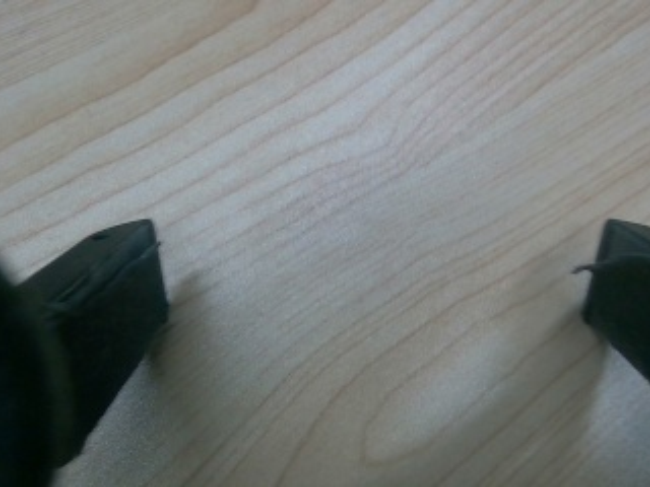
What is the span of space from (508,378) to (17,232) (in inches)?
4.61

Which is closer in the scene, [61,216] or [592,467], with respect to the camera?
[592,467]

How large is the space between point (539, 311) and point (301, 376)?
0.054 metres

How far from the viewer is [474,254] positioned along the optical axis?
102 mm

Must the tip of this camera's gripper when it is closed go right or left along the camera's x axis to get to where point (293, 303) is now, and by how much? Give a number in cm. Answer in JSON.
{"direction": "left", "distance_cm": 2.1}

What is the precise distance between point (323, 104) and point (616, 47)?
0.291 feet

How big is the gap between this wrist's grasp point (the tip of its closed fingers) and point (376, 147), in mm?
27

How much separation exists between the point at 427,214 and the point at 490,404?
4.5 cm

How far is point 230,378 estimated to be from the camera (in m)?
0.092

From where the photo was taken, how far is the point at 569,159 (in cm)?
11.1

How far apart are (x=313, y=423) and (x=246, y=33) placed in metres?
0.109

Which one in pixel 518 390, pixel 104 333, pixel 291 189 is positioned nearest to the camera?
pixel 104 333

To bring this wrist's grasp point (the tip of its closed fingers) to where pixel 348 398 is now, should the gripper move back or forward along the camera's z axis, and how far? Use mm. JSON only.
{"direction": "back", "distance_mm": 21}

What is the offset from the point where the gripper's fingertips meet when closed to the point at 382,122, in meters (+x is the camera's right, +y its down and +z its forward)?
(0.001, -0.034, 0.006)

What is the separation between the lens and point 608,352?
0.302 feet

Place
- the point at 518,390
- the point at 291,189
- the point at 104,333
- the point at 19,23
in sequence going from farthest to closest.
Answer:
the point at 19,23 → the point at 291,189 → the point at 518,390 → the point at 104,333

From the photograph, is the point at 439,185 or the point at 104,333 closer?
the point at 104,333

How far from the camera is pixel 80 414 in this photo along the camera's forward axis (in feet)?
0.212

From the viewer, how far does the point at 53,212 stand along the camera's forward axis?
0.109 m

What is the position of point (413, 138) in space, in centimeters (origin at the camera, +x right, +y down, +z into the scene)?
(2.3, -2.7, 11.5)

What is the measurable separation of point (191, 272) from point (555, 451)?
0.085m

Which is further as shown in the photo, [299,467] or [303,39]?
[303,39]

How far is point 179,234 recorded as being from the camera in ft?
0.347

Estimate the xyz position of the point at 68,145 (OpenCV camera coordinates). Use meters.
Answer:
(-0.067, -0.026, 0.117)

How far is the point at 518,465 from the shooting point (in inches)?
3.31

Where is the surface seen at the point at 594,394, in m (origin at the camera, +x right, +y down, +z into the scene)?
(0.056, 0.031, 0.089)

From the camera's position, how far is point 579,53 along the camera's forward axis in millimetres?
125
